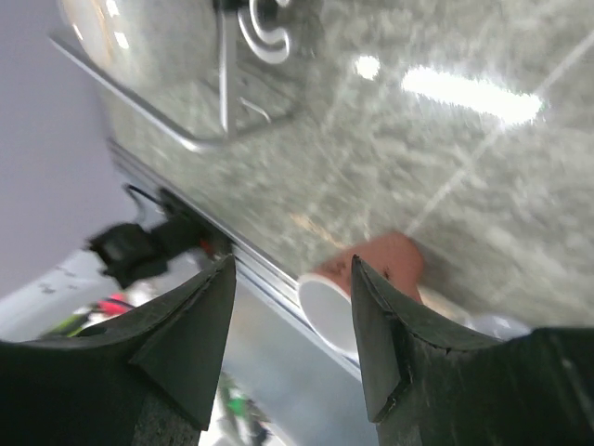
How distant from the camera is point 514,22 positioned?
7.05 inches

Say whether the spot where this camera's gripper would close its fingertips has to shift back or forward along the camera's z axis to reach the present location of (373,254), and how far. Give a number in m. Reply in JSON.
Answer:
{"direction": "forward", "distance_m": 0.114}

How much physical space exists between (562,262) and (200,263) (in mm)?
553

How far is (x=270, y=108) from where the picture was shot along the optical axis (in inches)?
13.31

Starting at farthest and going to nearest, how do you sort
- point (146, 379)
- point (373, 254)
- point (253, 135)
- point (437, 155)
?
point (253, 135) > point (373, 254) > point (437, 155) > point (146, 379)

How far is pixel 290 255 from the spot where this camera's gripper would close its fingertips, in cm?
28.1

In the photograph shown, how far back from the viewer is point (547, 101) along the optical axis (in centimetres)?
18.4

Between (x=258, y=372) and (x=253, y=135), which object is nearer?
(x=253, y=135)

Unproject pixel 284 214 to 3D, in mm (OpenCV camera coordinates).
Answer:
(-21, -8, 400)

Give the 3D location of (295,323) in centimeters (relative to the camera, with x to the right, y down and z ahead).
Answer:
(-1.1, 14.0, 49.7)

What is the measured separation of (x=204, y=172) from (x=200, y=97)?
11.0cm

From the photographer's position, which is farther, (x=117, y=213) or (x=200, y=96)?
(x=117, y=213)

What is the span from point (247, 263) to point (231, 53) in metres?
0.331

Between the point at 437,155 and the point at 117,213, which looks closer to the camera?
the point at 437,155

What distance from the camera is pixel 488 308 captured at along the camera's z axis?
0.266 meters

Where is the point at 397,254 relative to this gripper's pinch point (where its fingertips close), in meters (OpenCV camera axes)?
(0.076, 0.006, 0.123)

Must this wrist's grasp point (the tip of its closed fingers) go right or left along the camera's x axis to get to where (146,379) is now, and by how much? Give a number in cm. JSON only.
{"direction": "left", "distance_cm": 2.4}

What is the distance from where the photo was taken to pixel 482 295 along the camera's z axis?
265 mm

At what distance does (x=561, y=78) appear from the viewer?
176 mm

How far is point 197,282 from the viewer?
0.366 feet

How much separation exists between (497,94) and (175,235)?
467mm

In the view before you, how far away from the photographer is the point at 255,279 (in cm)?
52.4

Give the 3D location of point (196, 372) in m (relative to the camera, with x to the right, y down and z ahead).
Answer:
(-0.029, 0.040, 0.097)

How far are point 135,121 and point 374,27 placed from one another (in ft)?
1.552

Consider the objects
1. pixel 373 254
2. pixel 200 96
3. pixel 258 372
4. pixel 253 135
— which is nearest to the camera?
pixel 373 254

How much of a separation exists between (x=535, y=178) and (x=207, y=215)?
1.448ft

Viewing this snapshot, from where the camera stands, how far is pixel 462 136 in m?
0.223
